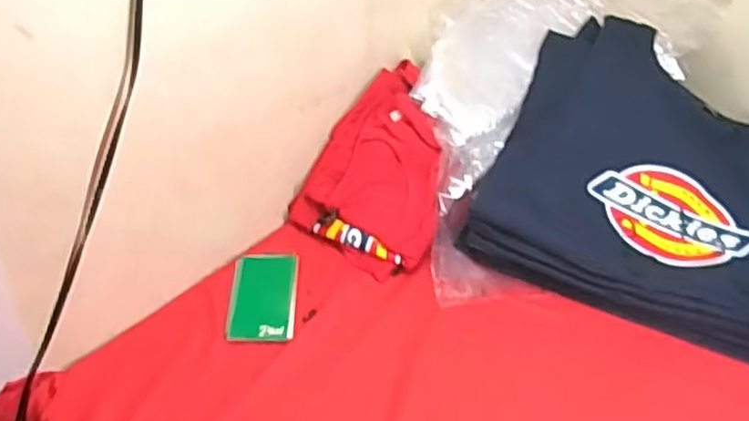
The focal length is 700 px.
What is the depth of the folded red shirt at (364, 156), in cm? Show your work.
Edge pixels: (417, 67), (312, 236)
True size ≈ 28.8 cm
Size in pixels = √((417 - 312)² + (236 - 67)²) = 199 px
Depth = focal length × true size / size in pixels = 700 × 28.8 / 199 = 101.3 cm
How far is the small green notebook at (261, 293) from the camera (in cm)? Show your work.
Edge pixels: (261, 254), (261, 343)
True size ≈ 11.8 cm
Size in pixels = 343 - 254 = 89 px
Depth = focal length × true size / size in pixels = 700 × 11.8 / 89 = 92.8 cm
